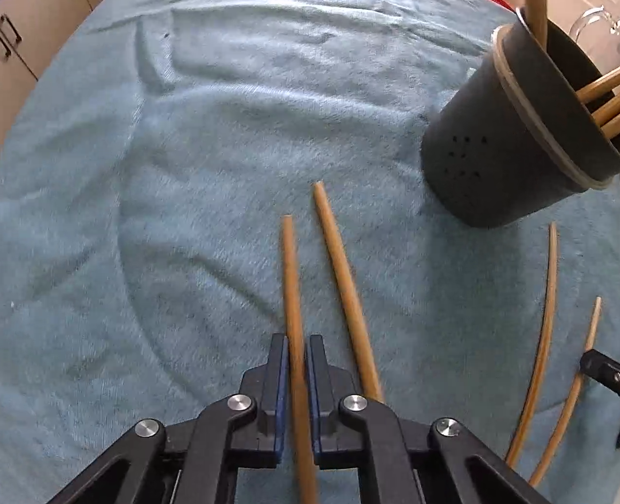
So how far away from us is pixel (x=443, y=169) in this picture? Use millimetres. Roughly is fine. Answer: 137 millimetres
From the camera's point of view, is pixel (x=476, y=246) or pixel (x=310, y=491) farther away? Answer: pixel (x=476, y=246)
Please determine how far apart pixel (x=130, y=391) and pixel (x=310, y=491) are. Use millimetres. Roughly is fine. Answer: 97 millimetres
